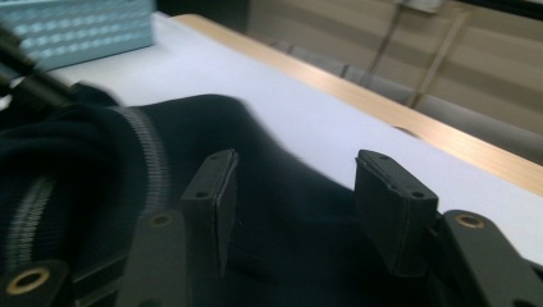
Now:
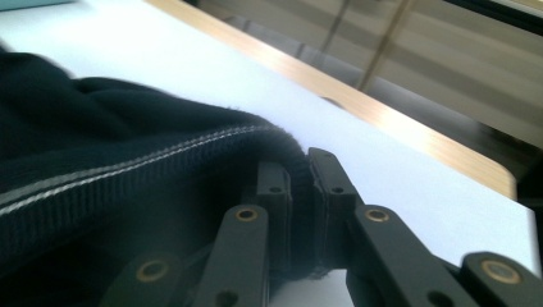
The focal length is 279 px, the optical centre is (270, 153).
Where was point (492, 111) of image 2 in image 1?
out of view
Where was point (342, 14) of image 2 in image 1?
[391, 35]
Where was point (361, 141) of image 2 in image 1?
[447, 175]
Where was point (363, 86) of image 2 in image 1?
[414, 105]
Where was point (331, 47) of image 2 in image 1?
[378, 68]
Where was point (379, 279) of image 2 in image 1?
on the gripper
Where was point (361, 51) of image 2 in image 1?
[412, 70]
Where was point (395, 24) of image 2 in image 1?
[449, 41]
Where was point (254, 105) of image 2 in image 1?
[327, 139]
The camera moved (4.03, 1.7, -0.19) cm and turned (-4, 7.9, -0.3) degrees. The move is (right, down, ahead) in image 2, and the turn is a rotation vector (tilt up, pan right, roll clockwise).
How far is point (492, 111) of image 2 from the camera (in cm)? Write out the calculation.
Same point in image 1: out of view, so can't triangulate
Depth by eye ≈ 126.3 cm
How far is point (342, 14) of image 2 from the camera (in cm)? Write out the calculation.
Same point in image 1: (391, 35)
Lens distortion: small
Without the rotation = (391, 35) rotated by (4, -7.9, 0.3) degrees = (351, 18)
Parallax in x = 351 − 342 = 9 px, too small to triangulate
Depth by eye ≈ 131.5 cm
